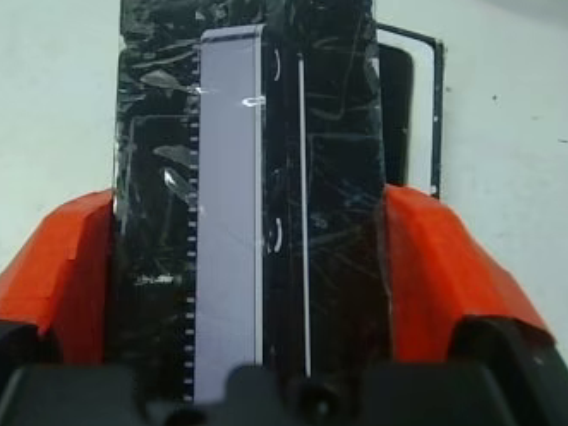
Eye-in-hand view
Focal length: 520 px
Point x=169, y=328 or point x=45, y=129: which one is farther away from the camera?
point x=45, y=129

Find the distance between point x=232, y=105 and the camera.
119 millimeters

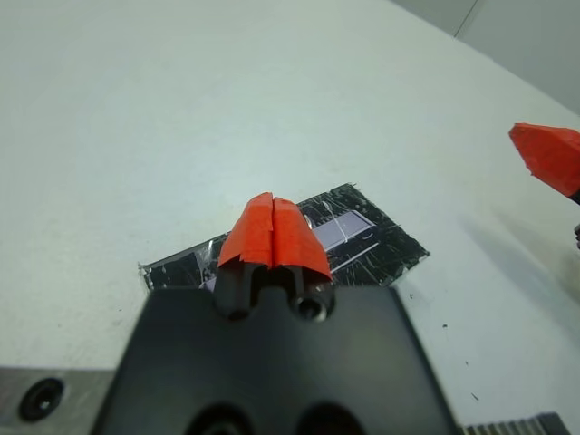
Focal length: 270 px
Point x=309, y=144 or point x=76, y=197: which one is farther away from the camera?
point x=309, y=144

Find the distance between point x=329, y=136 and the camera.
241 millimeters

